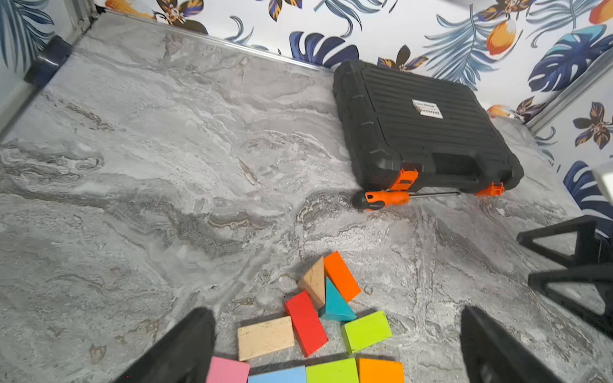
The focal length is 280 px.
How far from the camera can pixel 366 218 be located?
18.23 inches

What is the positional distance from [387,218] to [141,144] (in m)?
0.392

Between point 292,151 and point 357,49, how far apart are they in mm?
345

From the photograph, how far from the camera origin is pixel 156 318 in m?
0.334

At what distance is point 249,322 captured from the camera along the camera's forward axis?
13.90 inches

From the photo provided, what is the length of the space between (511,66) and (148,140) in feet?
2.892

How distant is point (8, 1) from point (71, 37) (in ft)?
0.395

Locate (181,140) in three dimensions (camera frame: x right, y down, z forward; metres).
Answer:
(-0.188, -0.076, 0.453)

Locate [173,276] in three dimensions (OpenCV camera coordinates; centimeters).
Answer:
(-15.0, 8.9, 35.8)

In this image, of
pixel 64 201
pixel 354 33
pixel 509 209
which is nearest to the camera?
pixel 64 201

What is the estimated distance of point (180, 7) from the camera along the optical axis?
1.948 feet

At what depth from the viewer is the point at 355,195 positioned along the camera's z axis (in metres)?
0.456

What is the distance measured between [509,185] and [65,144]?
74.6 cm

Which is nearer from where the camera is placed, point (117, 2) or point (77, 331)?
point (77, 331)

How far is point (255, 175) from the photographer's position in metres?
0.454

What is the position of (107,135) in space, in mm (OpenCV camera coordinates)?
(-275, -77, 427)

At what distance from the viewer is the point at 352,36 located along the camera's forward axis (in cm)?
63.8

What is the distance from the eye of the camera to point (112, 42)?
1.705 feet

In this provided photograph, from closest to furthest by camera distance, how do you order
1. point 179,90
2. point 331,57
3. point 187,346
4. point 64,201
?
point 187,346, point 64,201, point 179,90, point 331,57

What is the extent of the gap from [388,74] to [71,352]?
2.016 ft

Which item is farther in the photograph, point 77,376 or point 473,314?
point 77,376

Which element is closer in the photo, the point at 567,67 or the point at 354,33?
the point at 354,33

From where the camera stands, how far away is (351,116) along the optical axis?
0.516 meters
